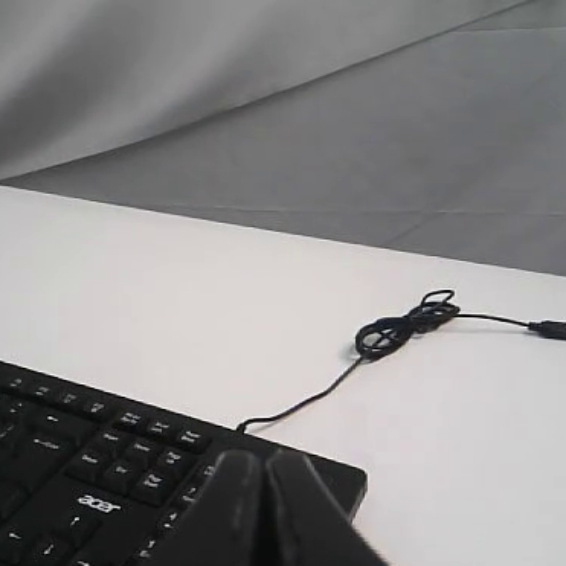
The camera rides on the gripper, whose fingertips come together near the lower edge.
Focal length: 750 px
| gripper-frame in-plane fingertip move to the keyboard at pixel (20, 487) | Left: 114 mm, then down: 128 mm. |
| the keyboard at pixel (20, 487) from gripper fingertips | 284 mm. |
